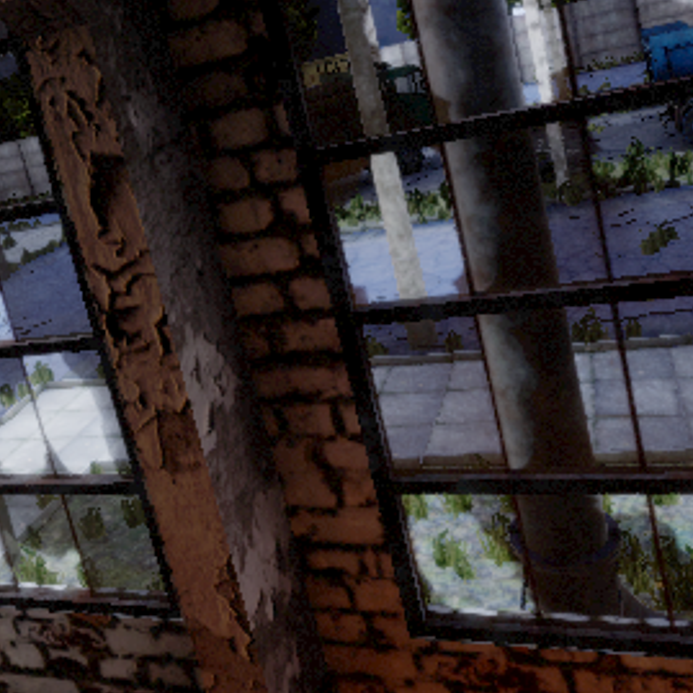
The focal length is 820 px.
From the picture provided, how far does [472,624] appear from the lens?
5565 mm

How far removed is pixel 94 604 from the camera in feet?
20.9

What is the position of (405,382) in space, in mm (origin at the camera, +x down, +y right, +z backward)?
(438, 808, -13394)

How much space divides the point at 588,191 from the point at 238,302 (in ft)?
60.2

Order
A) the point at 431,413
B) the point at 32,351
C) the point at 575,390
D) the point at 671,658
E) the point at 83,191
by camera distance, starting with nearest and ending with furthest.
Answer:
the point at 83,191, the point at 671,658, the point at 32,351, the point at 575,390, the point at 431,413

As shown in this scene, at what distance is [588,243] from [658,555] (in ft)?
33.9

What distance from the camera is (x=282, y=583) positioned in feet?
17.5

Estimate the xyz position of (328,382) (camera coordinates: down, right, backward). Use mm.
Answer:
(175, -141, -5063)

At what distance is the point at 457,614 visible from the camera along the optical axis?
567 centimetres

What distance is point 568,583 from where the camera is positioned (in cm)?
638

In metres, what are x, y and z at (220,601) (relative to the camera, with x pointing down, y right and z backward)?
(1.36, -0.74, -4.87)

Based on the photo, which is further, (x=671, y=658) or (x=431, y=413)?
(x=431, y=413)

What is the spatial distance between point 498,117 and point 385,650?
11.2 ft

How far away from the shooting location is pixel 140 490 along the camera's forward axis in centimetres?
581

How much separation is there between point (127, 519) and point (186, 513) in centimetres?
657

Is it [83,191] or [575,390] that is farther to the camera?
[575,390]

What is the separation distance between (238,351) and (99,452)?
8907mm

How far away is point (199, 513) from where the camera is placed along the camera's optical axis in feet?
15.3

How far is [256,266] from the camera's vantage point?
4.86 m

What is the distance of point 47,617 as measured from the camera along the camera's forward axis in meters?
6.51

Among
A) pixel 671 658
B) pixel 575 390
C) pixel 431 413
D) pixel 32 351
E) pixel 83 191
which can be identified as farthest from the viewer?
pixel 431 413

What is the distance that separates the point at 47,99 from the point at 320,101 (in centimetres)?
2347

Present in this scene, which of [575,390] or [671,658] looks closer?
[671,658]
